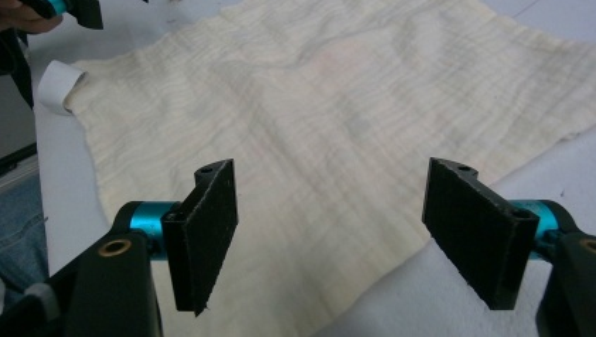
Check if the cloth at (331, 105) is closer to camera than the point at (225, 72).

yes

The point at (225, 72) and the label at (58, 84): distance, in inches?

5.5 inches

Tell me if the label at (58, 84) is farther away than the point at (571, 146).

yes

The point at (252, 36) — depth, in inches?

10.3 inches

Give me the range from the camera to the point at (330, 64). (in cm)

22.0 centimeters

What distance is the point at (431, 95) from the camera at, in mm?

186 millimeters

